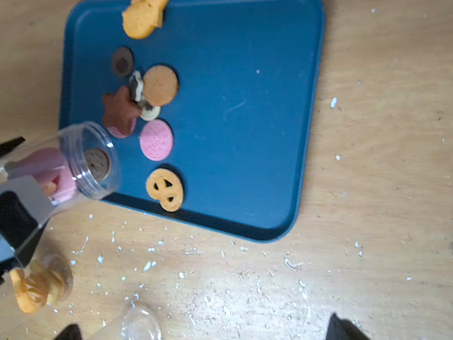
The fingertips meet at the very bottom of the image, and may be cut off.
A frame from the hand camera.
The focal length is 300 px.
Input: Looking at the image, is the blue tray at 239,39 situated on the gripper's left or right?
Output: Easy: right.
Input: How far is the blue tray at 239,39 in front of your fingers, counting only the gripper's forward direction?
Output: 9.8 inches.
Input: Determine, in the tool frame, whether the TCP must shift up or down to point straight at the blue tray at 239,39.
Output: You'd move up.
